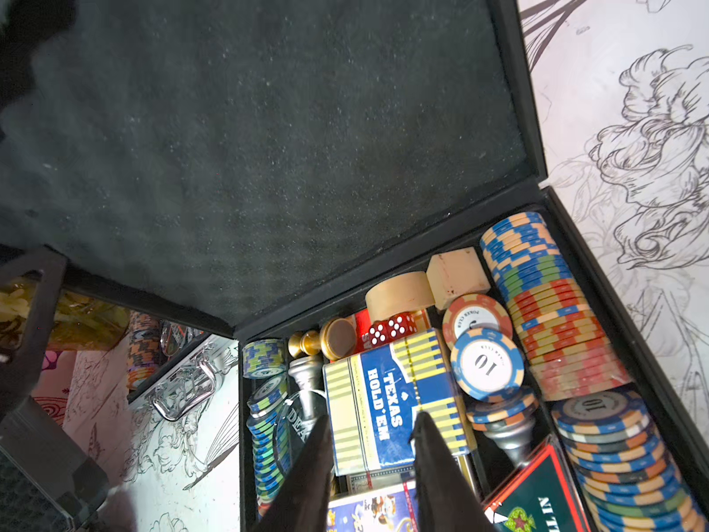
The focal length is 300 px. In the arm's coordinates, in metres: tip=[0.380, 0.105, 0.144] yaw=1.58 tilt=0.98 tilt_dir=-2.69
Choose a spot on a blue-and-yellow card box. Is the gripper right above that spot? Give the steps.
Blue-and-yellow card box: pixel (387, 404)
Going straight down, the gripper lands at: (462, 413)
Offset right in the picture ≈ -0.047 m
Offset up in the picture ≈ 0.003 m
Picture right, in the arm's axes = (cos(yaw), sin(yaw)) = (cos(1.58), sin(1.58)) = (-0.009, 1.000)
Picture up, in the arm's axes = (-sin(yaw), cos(yaw)) = (-1.000, -0.009)
Move = offset right · picture right + offset up · picture up = -0.047 · (-0.009, 1.000) + 0.003 · (-1.000, -0.009) = (-0.003, -0.047) m
New position = tip + move = (0.380, 0.105) + (-0.003, -0.047) = (0.377, 0.058) m
Distance to move = √((-0.003)² + (-0.047)²) = 0.047 m
Lined up (within 0.02 m)? 0.047 ≥ 0.02, so no
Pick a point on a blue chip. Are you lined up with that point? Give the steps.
Blue chip: pixel (485, 364)
Going straight down, the gripper lands at: (462, 413)
Offset right in the picture ≈ 0.014 m
Offset up in the picture ≈ 0.025 m
Picture right, in the arm's axes = (cos(yaw), sin(yaw)) = (cos(1.58), sin(1.58)) = (-0.009, 1.000)
Picture up, in the arm's axes = (-sin(yaw), cos(yaw)) = (-1.000, -0.009)
Move = offset right · picture right + offset up · picture up = 0.014 · (-0.009, 1.000) + 0.025 · (-1.000, -0.009) = (-0.025, 0.014) m
New position = tip + move = (0.380, 0.105) + (-0.025, 0.014) = (0.355, 0.119) m
Distance to move = √((-0.025)² + 0.014²) = 0.029 m
Lined up (within 0.02 m)? 0.029 ≥ 0.02, so no
